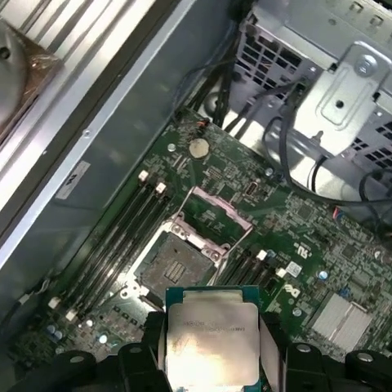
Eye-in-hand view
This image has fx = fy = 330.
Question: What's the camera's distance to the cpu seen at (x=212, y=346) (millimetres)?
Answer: 149 mm

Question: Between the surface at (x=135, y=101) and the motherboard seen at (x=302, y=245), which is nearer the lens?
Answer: the surface at (x=135, y=101)

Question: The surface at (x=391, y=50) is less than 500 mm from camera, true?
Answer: yes

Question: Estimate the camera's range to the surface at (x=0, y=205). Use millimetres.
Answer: 348 mm

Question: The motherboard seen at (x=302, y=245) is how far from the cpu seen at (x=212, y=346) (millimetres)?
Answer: 198 mm

